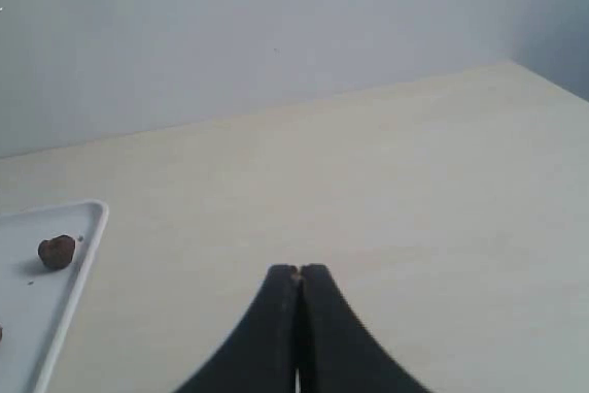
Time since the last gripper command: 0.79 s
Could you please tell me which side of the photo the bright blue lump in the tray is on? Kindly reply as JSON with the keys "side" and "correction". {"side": "left", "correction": "The lump in the tray is dark brown, not bright blue."}
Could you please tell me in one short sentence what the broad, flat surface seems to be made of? It seems to be made of wood or a wood-look laminate.
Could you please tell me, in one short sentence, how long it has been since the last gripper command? It has been 0.79 s since the last gripper command.
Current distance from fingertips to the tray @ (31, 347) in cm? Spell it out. thirty-three centimetres
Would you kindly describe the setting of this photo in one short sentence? It shows a mostly empty, pale tabletop with a plain, light backdrop behind it.
